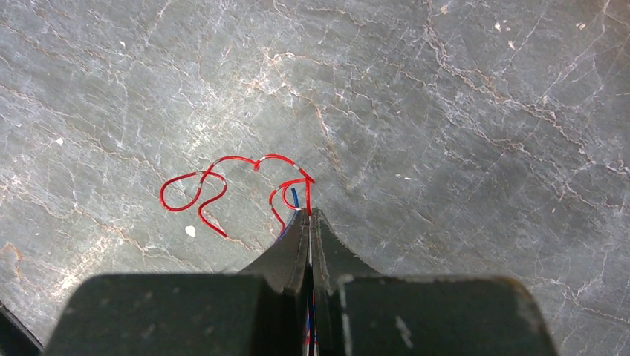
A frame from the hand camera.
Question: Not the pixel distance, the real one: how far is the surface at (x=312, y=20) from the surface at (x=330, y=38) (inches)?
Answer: 0.5 inches

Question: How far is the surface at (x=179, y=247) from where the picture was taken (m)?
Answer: 0.195 metres

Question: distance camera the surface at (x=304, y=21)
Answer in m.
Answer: 0.161 metres

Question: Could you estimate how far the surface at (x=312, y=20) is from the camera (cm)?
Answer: 16.1 centimetres

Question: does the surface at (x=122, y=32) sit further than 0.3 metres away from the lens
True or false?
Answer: false

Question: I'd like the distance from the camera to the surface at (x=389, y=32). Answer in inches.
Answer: 6.1 inches

